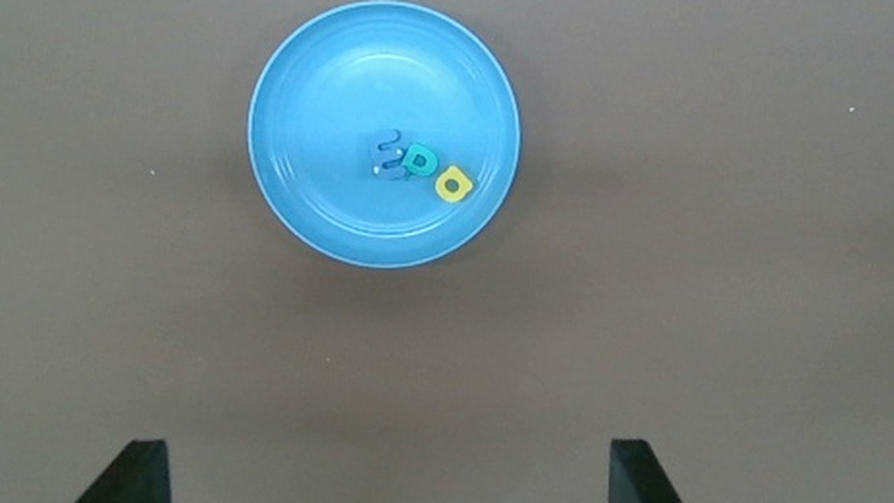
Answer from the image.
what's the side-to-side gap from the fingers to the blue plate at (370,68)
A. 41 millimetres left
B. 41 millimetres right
A

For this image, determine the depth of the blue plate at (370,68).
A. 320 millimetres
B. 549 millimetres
B

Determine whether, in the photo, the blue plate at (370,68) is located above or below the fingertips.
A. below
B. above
B

